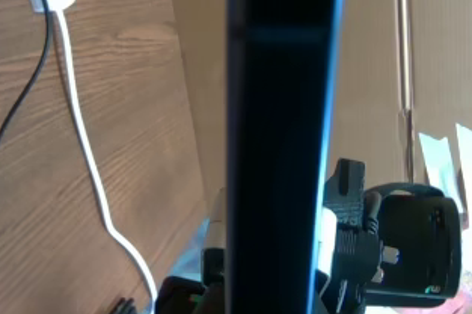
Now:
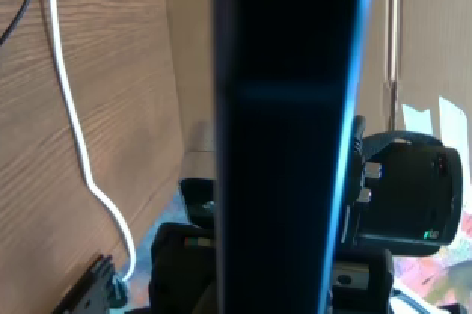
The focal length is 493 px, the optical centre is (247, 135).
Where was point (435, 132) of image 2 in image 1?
[454, 160]
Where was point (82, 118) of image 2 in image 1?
[100, 164]
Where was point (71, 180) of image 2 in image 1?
[91, 226]
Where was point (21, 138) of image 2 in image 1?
[41, 188]
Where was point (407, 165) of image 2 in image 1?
[409, 218]
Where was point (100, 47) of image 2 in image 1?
[116, 93]
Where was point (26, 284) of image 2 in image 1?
out of view
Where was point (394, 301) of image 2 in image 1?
out of view
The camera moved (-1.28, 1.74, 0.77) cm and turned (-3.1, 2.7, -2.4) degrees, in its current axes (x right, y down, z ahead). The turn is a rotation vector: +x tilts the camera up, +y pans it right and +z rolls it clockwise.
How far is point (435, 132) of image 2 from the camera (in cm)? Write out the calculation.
In image 1: (454, 160)
Lens distortion: small
With the camera's turn undone = (454, 160) rotated by (3.1, -2.7, 2.4) degrees = (426, 141)
Shift in x = 426 - 435 = -9 px, too small to triangulate
Depth ~ 98.2 cm
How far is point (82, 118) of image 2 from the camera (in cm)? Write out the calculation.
In image 1: (100, 164)
Lens distortion: small
With the camera's turn undone = (100, 164) rotated by (3.1, -2.7, 2.4) degrees = (74, 131)
Shift in y = 131 - 118 = 13 px
Pixels from centre = 131 - 135 = -4 px
Depth = (focal length * move down - pixels from centre * move ahead) / shift = (493 * 1.74 - (-4) * 0.77) / 13 = (857.82 - (-3.08)) / 13 = 860.9 / 13 = 66.2 cm
